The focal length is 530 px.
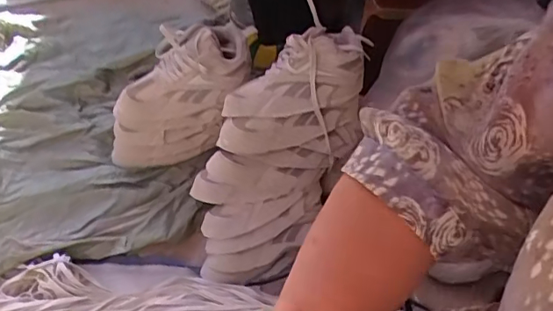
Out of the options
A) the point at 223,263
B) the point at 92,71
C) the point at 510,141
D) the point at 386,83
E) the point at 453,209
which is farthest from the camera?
the point at 92,71

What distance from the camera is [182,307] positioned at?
0.800 m

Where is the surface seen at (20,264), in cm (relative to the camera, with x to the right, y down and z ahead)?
(-43.4, 18.5, 89.2)

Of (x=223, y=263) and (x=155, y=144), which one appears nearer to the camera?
(x=223, y=263)

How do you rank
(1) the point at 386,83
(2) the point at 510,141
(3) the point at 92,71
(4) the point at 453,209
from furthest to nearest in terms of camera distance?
(3) the point at 92,71
(1) the point at 386,83
(4) the point at 453,209
(2) the point at 510,141

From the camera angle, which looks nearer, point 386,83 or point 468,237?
point 468,237

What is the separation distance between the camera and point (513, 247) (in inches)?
11.67

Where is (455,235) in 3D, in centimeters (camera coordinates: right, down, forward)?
(9.8, 4.3, 28.8)

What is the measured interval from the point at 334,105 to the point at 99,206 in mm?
470

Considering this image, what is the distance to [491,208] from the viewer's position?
26.5cm

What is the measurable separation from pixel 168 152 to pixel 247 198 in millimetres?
274

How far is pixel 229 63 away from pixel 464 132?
2.360 feet

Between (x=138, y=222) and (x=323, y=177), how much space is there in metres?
0.335

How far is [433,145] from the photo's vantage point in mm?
273

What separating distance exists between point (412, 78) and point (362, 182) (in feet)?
2.582

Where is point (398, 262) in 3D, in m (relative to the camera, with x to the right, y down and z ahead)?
(0.065, 0.057, 0.279)

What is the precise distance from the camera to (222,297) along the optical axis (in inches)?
31.75

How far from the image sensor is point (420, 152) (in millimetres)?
275

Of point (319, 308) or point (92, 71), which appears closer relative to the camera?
point (319, 308)

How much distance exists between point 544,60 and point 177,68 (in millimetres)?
731

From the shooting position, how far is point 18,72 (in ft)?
3.998

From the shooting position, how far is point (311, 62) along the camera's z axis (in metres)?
0.797

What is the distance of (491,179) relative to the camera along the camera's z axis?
264 millimetres
